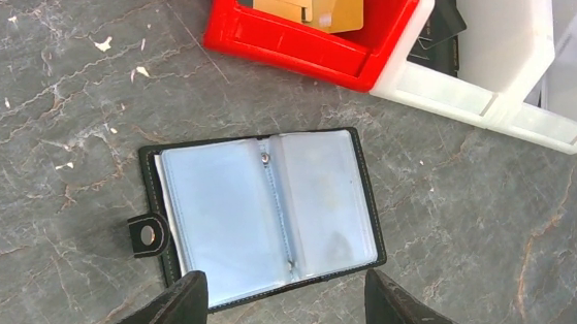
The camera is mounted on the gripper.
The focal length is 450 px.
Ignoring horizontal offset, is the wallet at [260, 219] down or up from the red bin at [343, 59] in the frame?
down
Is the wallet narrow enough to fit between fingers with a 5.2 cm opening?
no
